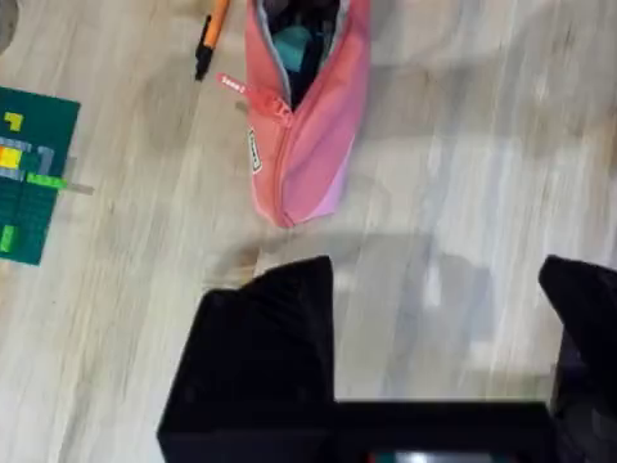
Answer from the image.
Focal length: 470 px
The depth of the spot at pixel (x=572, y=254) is 420 millimetres.
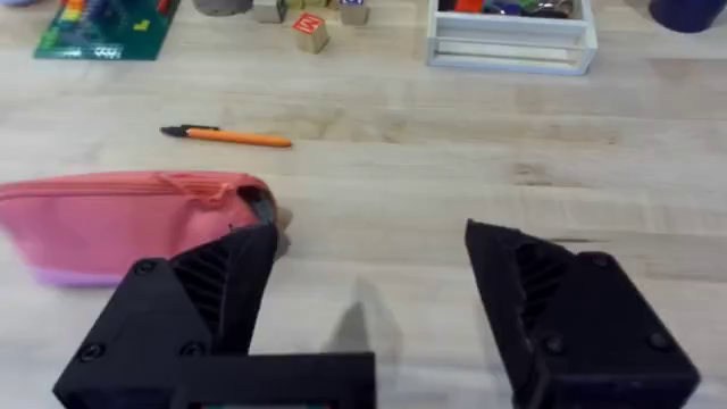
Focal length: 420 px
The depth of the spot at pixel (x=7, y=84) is 504 millimetres.
